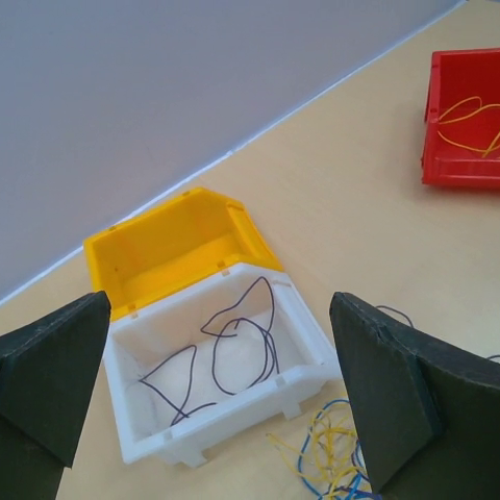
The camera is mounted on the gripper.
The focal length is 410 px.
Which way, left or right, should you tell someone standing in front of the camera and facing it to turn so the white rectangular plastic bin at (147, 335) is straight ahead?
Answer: right
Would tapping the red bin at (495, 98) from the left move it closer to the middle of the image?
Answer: no
